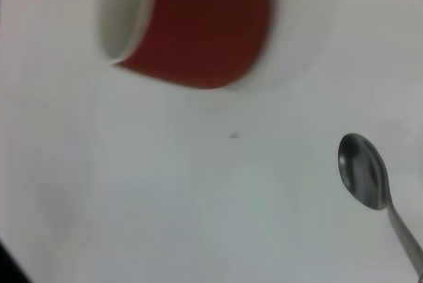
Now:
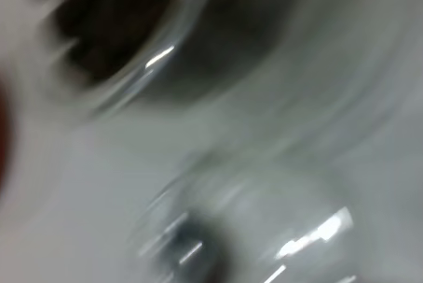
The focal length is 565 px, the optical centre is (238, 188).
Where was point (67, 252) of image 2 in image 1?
[314, 121]
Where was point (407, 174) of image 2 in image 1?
out of view
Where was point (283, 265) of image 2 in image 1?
out of view
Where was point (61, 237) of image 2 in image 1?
[309, 109]
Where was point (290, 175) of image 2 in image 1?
out of view
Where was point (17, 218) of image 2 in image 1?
[262, 91]
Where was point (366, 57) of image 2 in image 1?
out of view
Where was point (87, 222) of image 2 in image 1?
[337, 96]
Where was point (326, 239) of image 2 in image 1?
out of view
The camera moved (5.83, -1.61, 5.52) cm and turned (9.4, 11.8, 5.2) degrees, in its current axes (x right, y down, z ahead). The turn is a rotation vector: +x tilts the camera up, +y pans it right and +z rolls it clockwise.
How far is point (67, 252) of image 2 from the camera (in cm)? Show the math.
Match in image 1: (314, 121)
Lens distortion: small
Corrected for the turn = (314, 121) rotated by (-9.4, -11.8, -5.2) degrees = (195, 213)
Shift in x = 195 - 67 = 128 px
Pixels from centre = 195 - 238 = -43 px
Depth = (focal length * move right - pixels from centre * move ahead) / shift = (565 * 5.83 - (-43) * 5.52) / 128 = (3293.95 - (-237.36)) / 128 = 3531.31 / 128 = 27.6 cm
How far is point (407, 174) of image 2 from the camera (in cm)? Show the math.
Match in image 1: out of view, so can't triangulate
Depth: about 16.4 cm
